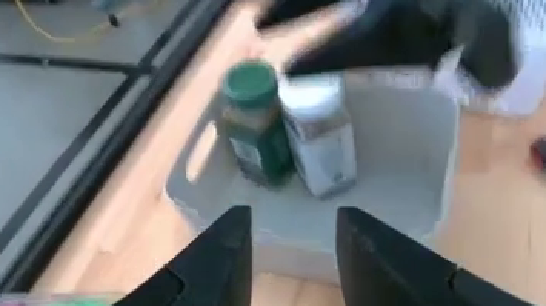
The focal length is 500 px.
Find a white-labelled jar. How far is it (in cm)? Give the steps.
Pixel: (323, 134)
Endpoints: (289, 141), (352, 127)
Apparent span = sqrt((352 - 289)^2 + (141 - 127)^2) = 65 px
True span ≈ 4.8 cm
Distance = focal length * true span / apparent span = 500 * 4.8 / 65 = 36.9 cm
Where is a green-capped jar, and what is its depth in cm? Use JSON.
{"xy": [254, 120], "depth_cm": 37.6}
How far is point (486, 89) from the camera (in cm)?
24.1
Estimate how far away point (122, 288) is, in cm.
40.6
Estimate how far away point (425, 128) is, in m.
0.374
